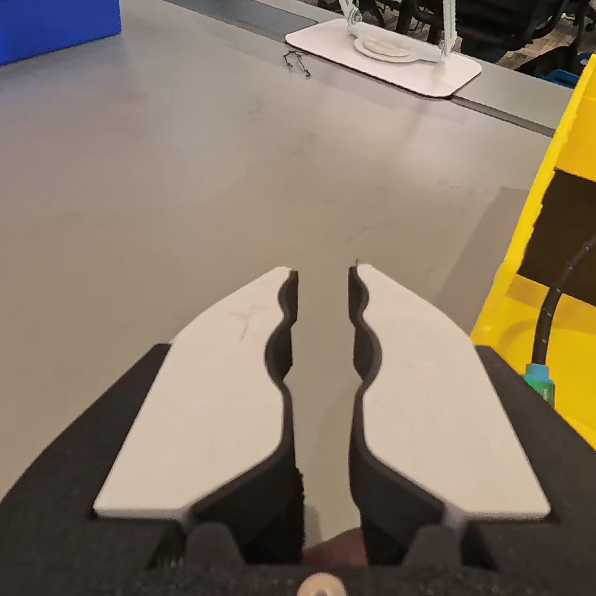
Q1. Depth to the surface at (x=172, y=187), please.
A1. It's 31.8 cm away.

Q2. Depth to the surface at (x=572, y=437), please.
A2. It's 7.0 cm away.

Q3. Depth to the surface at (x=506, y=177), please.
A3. It's 37.4 cm away.

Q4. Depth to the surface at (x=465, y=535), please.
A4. It's 6.0 cm away.

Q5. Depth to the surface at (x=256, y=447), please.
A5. It's 7.2 cm away.

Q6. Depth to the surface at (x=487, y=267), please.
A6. It's 28.7 cm away.

